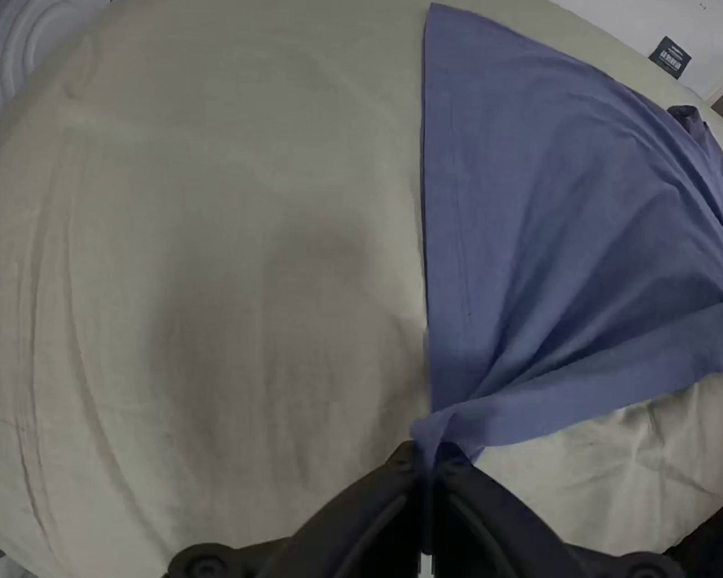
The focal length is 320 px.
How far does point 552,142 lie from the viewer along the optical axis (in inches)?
7.81

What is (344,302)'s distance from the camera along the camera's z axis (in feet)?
0.478

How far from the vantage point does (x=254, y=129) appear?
18.1cm

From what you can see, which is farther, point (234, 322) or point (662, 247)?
point (662, 247)

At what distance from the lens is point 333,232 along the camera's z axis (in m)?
0.157

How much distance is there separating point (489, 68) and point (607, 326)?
0.240 meters

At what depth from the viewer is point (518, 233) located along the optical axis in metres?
0.171

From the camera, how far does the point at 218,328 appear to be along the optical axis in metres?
0.137

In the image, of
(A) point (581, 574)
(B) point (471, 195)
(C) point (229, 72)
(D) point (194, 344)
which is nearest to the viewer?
(A) point (581, 574)

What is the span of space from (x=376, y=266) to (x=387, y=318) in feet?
0.086

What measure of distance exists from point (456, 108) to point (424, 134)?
4.2 centimetres

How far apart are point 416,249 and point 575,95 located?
0.255 metres

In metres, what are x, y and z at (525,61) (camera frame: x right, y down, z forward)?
(0.150, -0.239, 0.235)

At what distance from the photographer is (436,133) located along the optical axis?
19.2cm

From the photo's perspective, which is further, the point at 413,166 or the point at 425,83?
the point at 425,83

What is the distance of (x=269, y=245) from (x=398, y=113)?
12.7cm

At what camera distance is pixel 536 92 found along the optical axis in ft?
0.712

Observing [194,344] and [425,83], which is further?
[425,83]

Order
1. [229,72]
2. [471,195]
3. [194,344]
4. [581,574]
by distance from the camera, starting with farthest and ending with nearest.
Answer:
[229,72] > [471,195] > [194,344] > [581,574]

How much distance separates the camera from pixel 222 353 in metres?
0.133

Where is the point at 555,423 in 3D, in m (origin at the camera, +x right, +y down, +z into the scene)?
(0.101, 0.072, 0.134)

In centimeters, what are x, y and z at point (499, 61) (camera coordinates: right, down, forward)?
(11.6, -22.2, 22.9)

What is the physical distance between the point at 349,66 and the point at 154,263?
200mm
